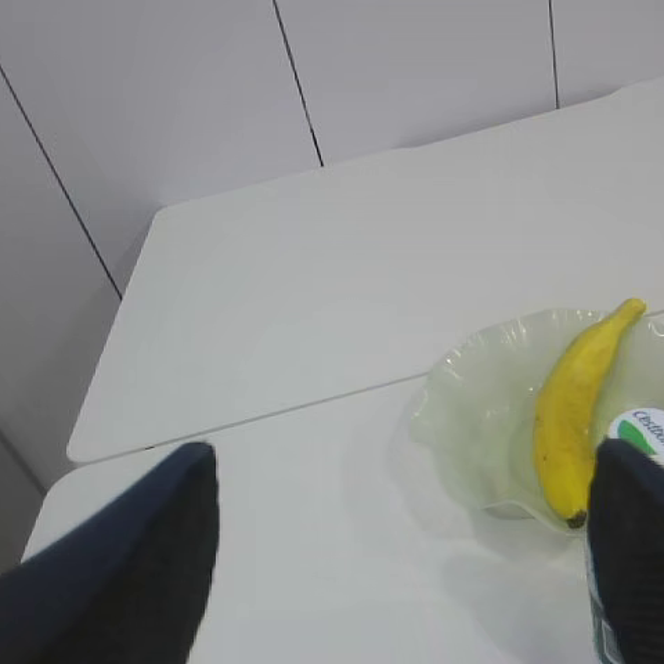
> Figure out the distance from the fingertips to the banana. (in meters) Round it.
About 0.39 metres.
